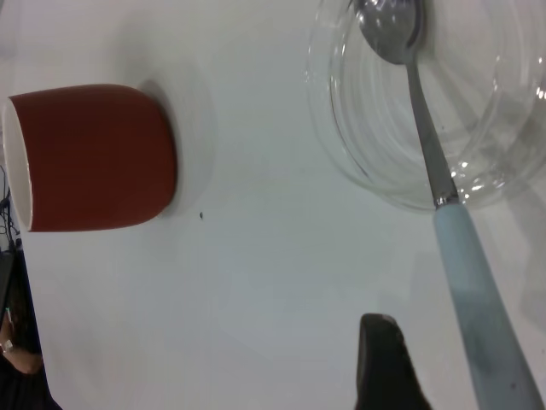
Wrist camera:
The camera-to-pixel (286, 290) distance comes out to 25.8 cm.
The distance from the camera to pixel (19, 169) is 34.2 cm.
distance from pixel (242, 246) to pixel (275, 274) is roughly 3.1 cm
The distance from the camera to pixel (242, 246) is 28.6 cm.
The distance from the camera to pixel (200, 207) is 32.0 cm.
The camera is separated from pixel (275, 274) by 26.5 cm.
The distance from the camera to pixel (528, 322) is 15.8 cm.
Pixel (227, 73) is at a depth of 27.3 cm.
